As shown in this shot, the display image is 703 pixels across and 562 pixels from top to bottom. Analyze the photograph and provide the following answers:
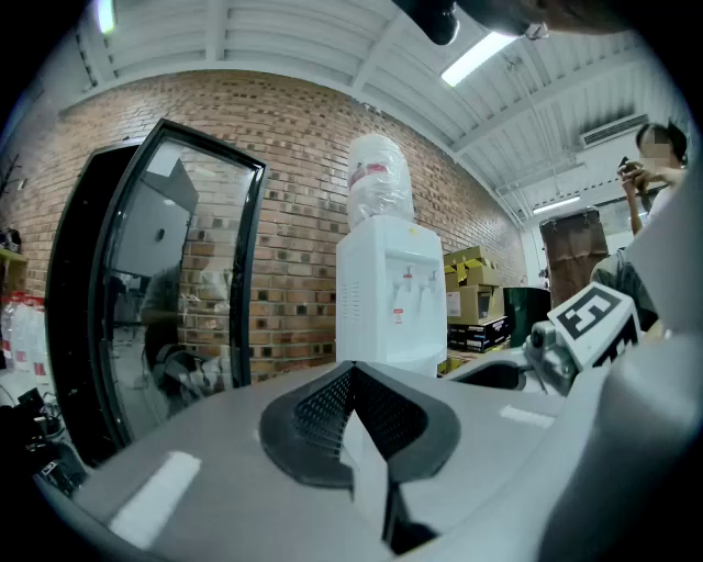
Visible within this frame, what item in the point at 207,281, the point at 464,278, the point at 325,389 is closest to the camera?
the point at 325,389

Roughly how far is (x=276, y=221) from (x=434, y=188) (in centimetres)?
146.5

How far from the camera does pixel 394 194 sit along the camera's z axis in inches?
20.56

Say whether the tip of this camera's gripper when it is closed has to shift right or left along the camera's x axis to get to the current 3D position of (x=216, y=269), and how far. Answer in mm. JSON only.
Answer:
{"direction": "left", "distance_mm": 343}

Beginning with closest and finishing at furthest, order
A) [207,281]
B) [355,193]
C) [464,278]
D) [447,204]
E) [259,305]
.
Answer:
1. [207,281]
2. [355,193]
3. [259,305]
4. [464,278]
5. [447,204]

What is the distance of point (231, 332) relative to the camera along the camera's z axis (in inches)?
13.65

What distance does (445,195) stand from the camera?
146.1cm

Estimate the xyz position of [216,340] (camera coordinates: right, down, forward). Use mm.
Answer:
(-328, 148, 326)

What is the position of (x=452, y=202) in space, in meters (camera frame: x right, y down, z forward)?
(1.062, -0.825, 1.505)

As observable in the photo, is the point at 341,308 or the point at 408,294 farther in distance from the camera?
the point at 341,308

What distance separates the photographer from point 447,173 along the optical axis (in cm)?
161.2

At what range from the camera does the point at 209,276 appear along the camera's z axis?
1.086 ft

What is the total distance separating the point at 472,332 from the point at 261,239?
1.215 metres

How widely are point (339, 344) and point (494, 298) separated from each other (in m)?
1.094

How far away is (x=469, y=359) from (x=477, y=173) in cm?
332.7

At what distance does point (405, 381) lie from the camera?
78mm

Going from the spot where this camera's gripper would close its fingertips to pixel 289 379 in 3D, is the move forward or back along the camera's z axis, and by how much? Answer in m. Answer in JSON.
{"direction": "back", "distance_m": 0.030}

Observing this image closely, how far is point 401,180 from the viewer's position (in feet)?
1.797

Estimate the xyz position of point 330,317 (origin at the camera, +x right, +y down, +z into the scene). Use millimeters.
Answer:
(-102, 177, 765)

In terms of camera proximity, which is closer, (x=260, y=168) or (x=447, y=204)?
(x=260, y=168)

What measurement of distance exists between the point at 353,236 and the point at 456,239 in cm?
135.0

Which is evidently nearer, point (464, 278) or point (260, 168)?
point (260, 168)

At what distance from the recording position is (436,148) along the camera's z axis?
1643 millimetres

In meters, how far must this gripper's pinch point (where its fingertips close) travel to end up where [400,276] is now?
0.392

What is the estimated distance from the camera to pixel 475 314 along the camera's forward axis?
2.654 feet

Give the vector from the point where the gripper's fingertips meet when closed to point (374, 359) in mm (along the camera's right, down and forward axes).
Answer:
(48, 144, 277)

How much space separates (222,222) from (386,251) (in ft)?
1.455
